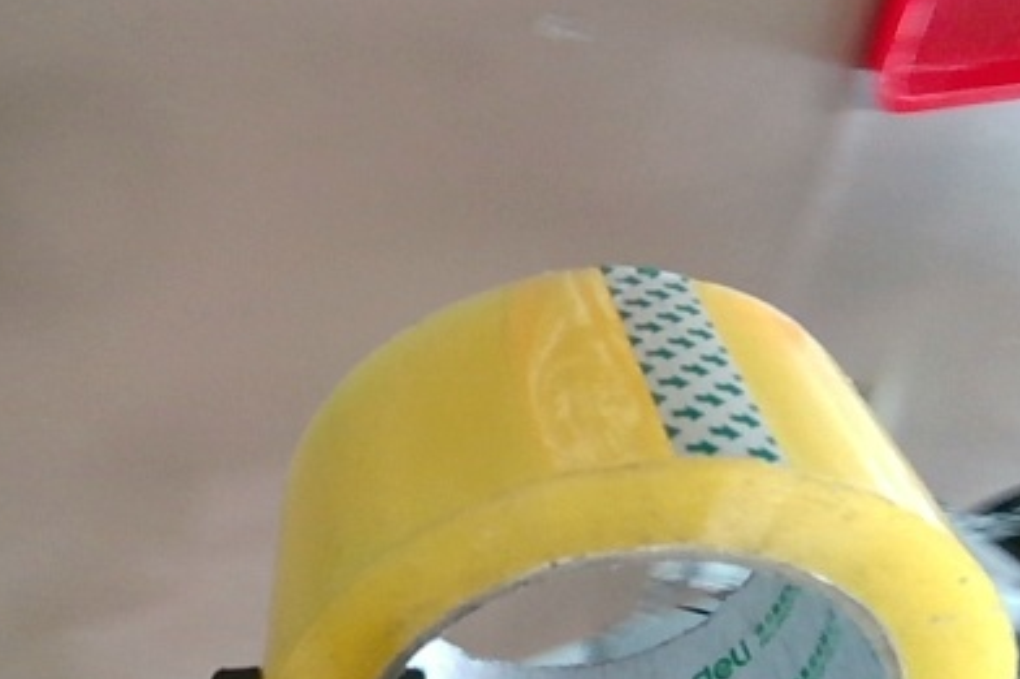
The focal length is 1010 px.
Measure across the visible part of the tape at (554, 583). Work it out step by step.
Actual size ≈ 9.4 cm
Edges: (276, 580), (991, 588)
Size in pixels = √((991 − 276)² + (588 − 580)²) = 715 px
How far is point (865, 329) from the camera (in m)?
0.978
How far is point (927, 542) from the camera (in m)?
0.124
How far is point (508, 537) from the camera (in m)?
0.122
